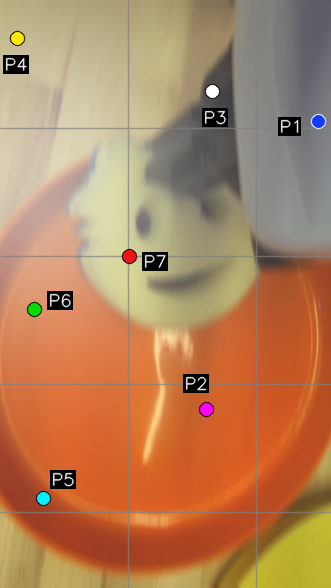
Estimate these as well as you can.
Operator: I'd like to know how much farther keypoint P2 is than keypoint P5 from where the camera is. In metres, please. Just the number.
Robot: 0.05
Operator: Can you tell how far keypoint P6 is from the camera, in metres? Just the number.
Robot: 0.18
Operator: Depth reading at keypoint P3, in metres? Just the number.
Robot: 0.11
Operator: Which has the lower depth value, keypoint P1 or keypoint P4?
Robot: keypoint P1
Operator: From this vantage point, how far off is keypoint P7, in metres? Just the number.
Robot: 0.15
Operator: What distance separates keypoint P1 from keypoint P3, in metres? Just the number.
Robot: 0.06
